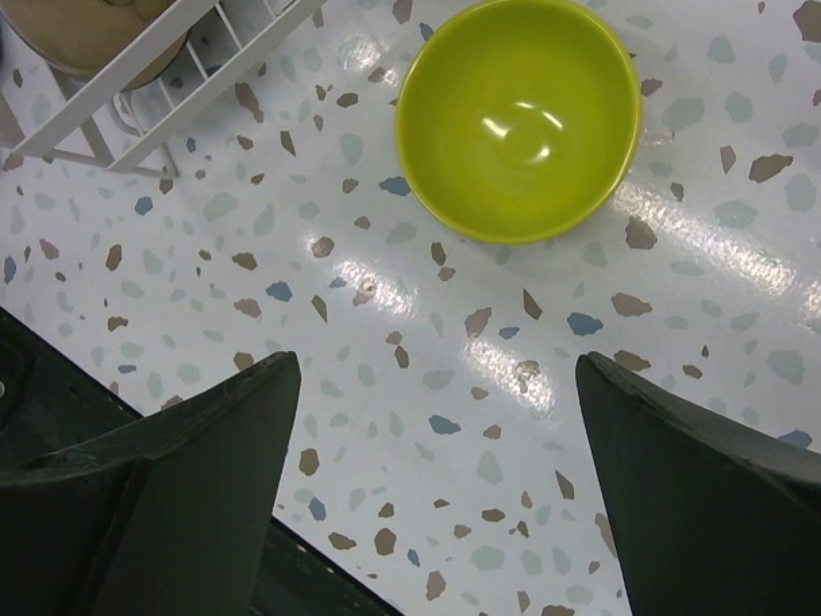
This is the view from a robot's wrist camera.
Estimate the camera's range to the lime green bowl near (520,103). -> 27.1 centimetres
What is the forward (approach-axis) distance from the jaw tips to the dish rack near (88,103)? -> 14.6 centimetres
Which way is the lime green bowl from the fingertips, left or right, and how far? -> right: 4.2 centimetres
